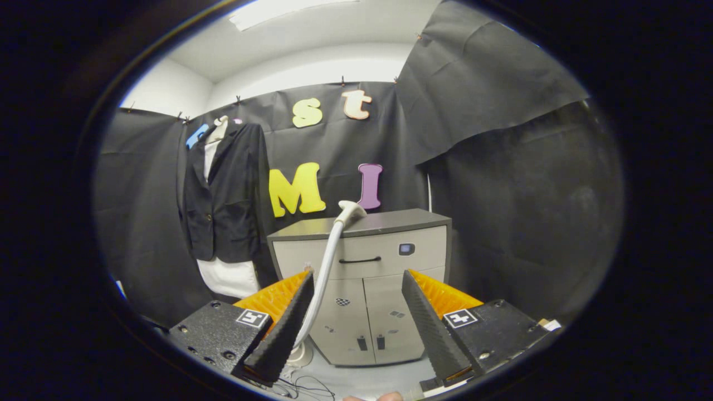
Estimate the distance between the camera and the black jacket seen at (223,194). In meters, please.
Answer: Around 0.501 m.
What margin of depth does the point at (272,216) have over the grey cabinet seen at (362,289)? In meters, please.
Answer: It's 0.101 m deeper.
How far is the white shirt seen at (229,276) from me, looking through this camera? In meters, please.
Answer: Depth: 0.461 m.
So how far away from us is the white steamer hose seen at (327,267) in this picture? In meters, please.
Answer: It's 0.381 m away.
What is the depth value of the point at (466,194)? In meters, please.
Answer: I'd estimate 0.610 m.
